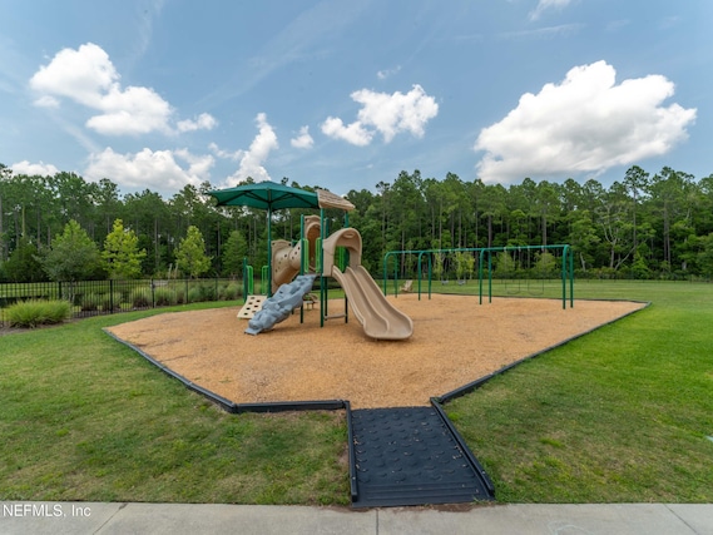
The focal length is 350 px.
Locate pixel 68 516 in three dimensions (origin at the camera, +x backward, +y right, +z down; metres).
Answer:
(-2.01, -1.68, 1.45)

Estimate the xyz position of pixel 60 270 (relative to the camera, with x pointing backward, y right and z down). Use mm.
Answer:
(-14631, -12527, 109)

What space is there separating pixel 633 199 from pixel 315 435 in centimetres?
5946

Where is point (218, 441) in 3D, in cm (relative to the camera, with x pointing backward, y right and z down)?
(-293, -117, 147)

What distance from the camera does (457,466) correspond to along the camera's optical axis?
2.52m

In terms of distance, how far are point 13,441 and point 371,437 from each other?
10.1 ft

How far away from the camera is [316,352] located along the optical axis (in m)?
5.92

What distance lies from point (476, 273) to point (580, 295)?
2287 centimetres

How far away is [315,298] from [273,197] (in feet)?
10.7

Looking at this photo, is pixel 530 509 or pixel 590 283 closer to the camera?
pixel 530 509

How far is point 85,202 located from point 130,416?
55.2 metres

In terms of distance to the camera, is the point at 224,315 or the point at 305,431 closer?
the point at 305,431

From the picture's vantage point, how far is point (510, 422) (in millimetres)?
3262

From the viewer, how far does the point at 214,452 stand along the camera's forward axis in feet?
9.00

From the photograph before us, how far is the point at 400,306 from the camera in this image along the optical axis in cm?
1295

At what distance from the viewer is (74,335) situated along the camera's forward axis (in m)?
7.76

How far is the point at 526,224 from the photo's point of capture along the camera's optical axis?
171ft

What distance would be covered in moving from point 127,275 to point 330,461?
38.7m

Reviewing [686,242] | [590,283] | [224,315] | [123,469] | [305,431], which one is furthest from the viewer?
[686,242]

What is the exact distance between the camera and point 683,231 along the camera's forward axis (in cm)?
4257

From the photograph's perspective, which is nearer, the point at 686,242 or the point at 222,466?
the point at 222,466

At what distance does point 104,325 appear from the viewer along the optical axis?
915 centimetres

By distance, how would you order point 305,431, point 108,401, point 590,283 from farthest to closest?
point 590,283 > point 108,401 > point 305,431
